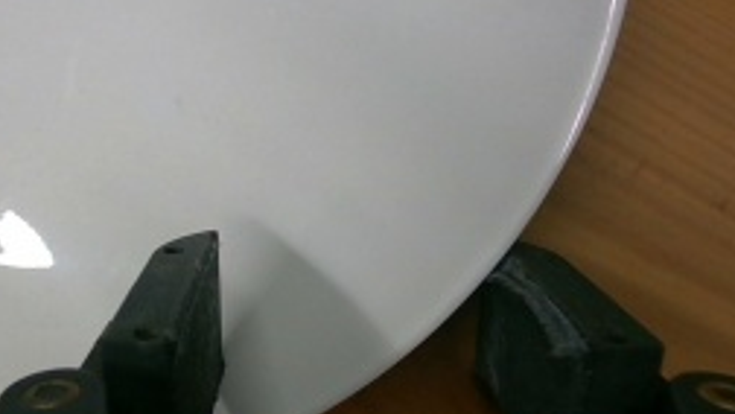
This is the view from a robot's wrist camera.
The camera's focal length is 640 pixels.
Q1. What distance is the plate seen at <121, 74> from the camera at?
A1. Depth: 11.2cm.

Q2. How far back from the lens is the spot at <319, 173>?
A2. Around 9.8cm.

Q3. Tell me the distance between the plate seen at <121, 74> and the spot at <581, 225>.
A3. approx 8.6cm

Q4. Is the separation between the spot at <27, 214> and the camera under 20cm? Reply YES or NO.
A4. YES

